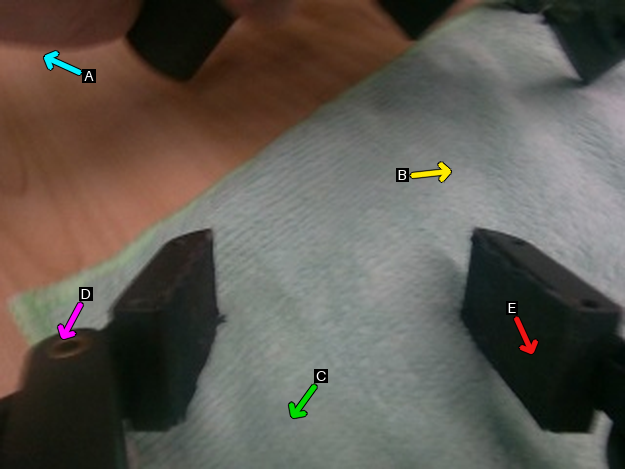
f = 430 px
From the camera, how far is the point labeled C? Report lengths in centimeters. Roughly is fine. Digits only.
10
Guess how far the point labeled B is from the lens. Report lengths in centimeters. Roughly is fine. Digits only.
13
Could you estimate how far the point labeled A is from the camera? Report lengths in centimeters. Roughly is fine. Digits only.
16
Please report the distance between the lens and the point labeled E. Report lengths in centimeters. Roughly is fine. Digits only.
7
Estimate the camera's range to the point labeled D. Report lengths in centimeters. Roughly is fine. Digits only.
6
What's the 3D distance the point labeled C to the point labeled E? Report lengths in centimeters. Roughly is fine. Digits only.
5
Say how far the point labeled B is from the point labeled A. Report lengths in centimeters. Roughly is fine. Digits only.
16
